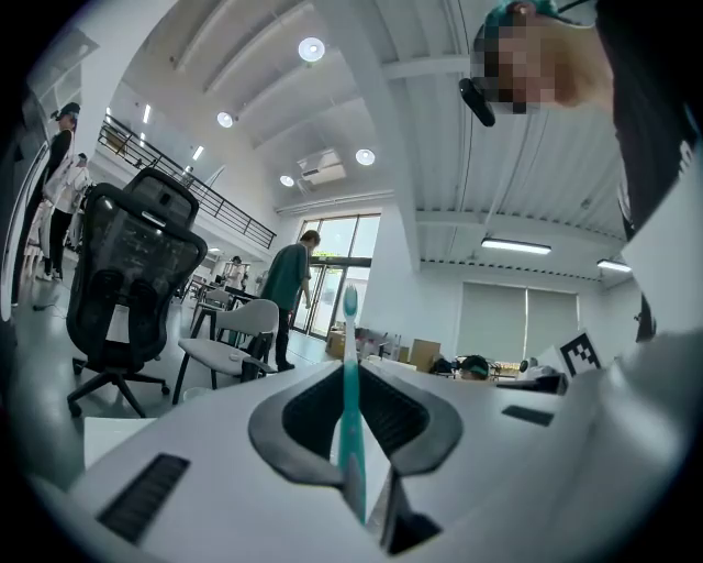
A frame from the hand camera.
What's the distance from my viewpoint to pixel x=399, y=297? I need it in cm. 393.6 centimetres
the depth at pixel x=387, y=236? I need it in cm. 448.2 centimetres
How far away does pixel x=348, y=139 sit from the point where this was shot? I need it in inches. 142.1 inches
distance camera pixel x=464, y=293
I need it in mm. 3541 millimetres
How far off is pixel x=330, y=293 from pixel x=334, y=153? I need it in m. 4.038 metres
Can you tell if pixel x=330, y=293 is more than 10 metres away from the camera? no
